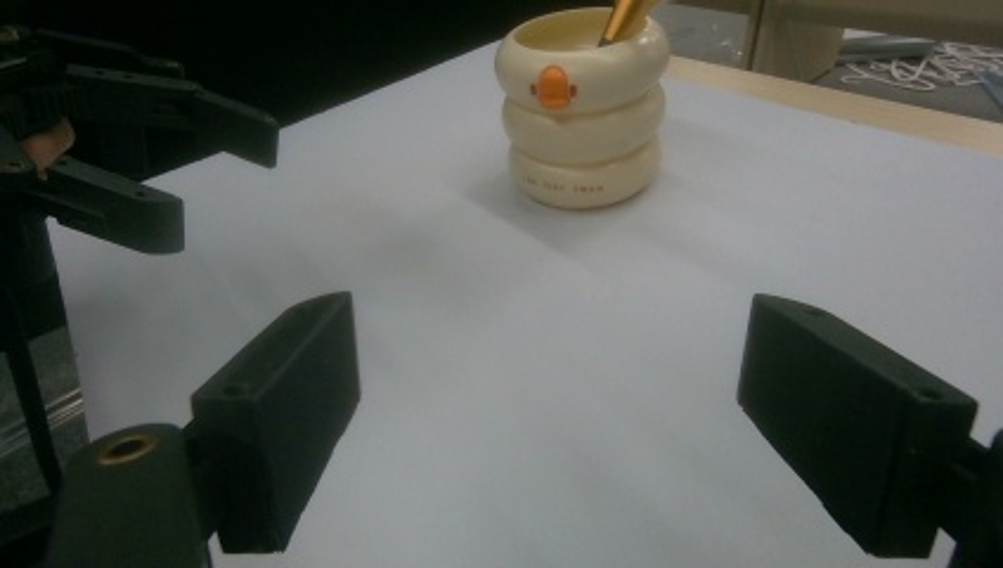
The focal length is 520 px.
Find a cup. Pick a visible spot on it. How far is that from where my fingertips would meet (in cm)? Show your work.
Where the fingertips would meet: at (541, 314), depth ≈ 11.2 cm
Cup: at (583, 110), depth ≈ 28.2 cm
Forward = object depth − fingertip depth = 28.2 − 11.2 = 17.0 cm
Right of the fingertips ≈ 3.6 cm
Down from the fingertips ≈ -10.2 cm
Straight-line distance = √(forward² + right² + down²) = √(17.0² + 3.6² + (-10.2)²) = 20.1 cm
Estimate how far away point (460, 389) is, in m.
0.240
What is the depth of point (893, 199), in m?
0.301
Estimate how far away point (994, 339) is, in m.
0.222
